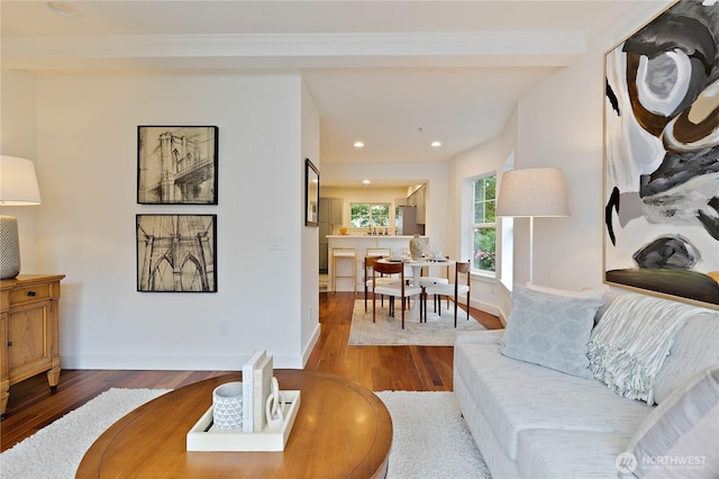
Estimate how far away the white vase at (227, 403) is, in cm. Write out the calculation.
Endpoints: (227, 382), (228, 430)
Real size ≈ 15.9 cm
Size in pixels = √((228 - 227)² + (430 - 382)²) = 48 px
Focal length ≈ 340 px
Depth = focal length · real size / size in pixels = 340 · 15.9 / 48 = 112.6 cm
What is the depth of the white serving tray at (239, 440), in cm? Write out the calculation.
Endpoints: (194, 424), (294, 423)
Real size ≈ 30.7 cm
Size in pixels = √((294 - 194)² + (424 - 423)²) = 100 px
Depth = focal length · real size / size in pixels = 340 · 30.7 / 100 = 104.4 cm
